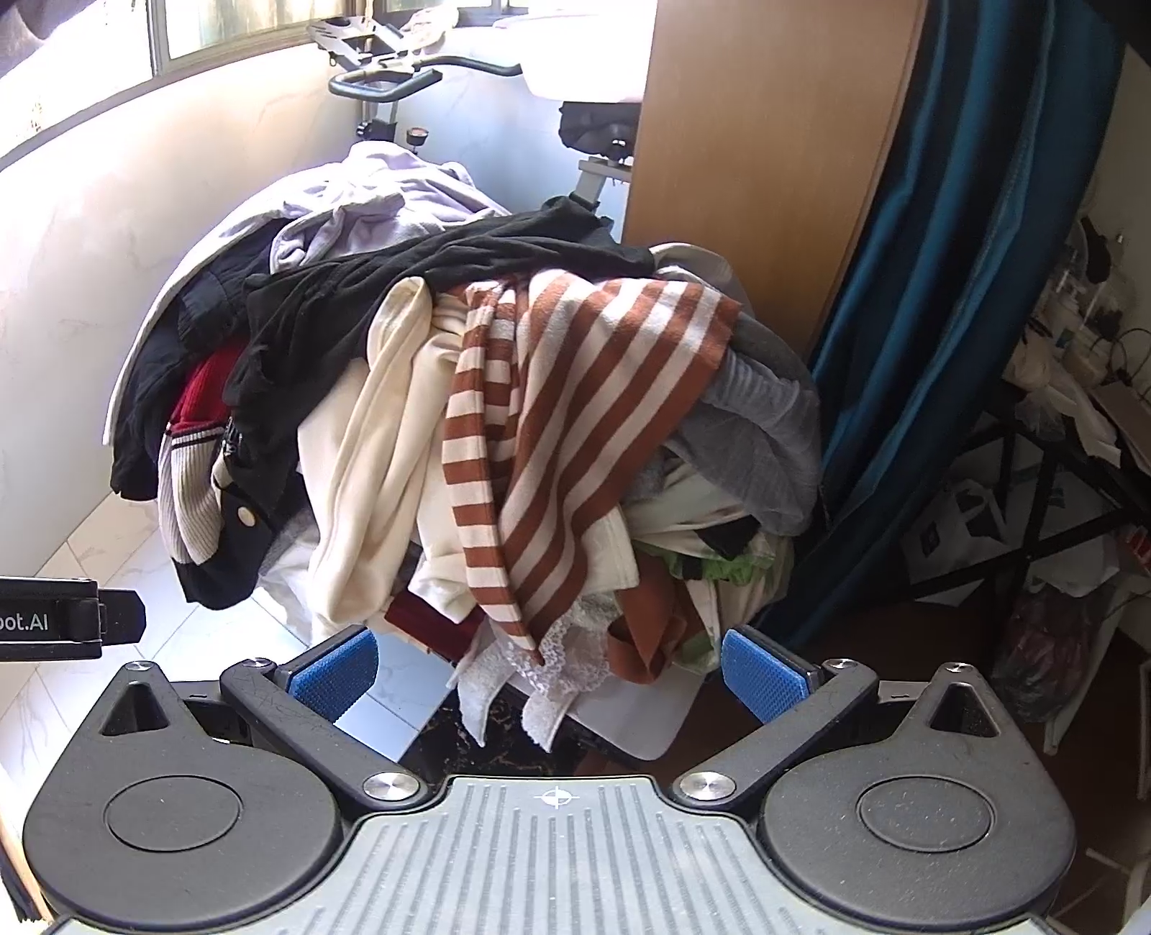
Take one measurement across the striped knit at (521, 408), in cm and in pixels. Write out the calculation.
Real size: about 15.8 cm
Opposite edges: (457, 369), (633, 477)
Size in pixels = sqrt((633 - 457)^2 + (477 - 369)^2) = 206 px
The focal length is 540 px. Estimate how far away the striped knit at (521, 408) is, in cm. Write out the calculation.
Distance from the camera = focal length * real size / size in pixels = 540 * 15.8 / 206 = 41.4 cm
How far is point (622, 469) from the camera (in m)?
0.419
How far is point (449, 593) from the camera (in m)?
0.442
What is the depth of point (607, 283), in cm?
42.3
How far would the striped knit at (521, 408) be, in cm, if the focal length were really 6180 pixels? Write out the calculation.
Distance from the camera = focal length * real size / size in pixels = 6180 * 15.8 / 206 = 474.0 cm
